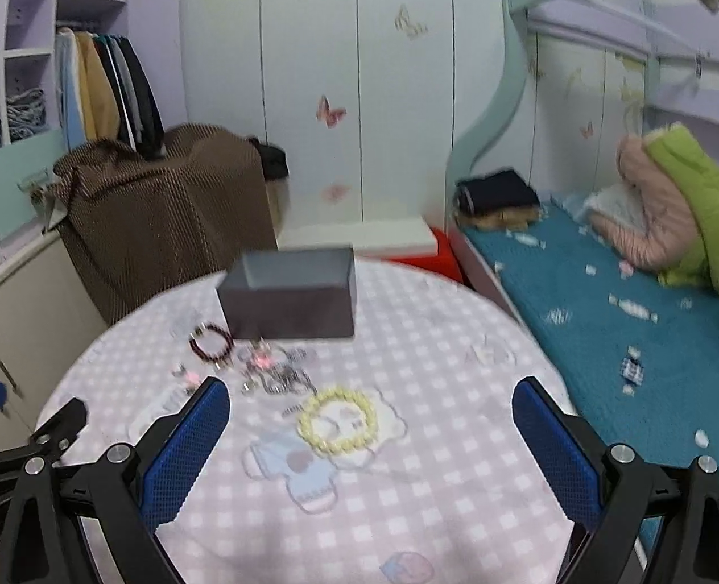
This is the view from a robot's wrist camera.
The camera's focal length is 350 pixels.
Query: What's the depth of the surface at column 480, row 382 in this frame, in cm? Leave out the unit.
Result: 30.3
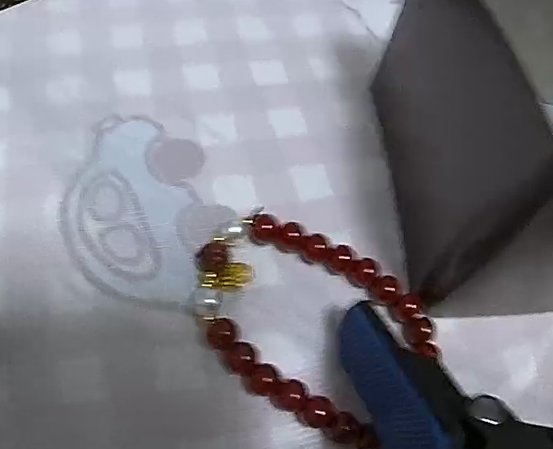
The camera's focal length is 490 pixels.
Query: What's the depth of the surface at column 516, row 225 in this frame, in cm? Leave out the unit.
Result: 9.5
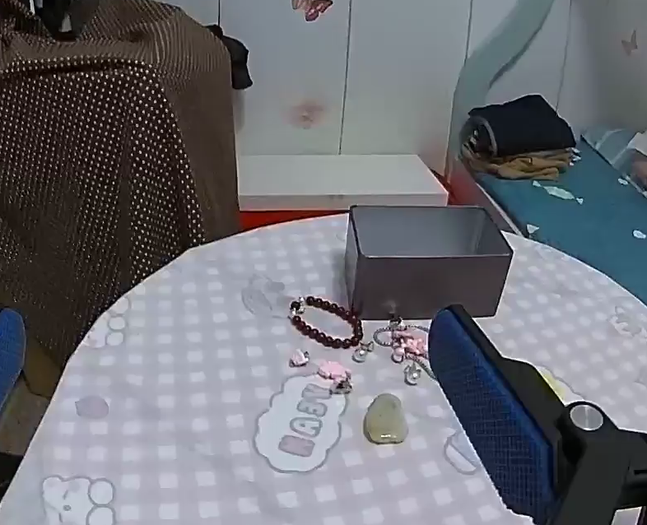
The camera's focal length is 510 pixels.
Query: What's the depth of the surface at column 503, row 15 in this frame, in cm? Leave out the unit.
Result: 142.5
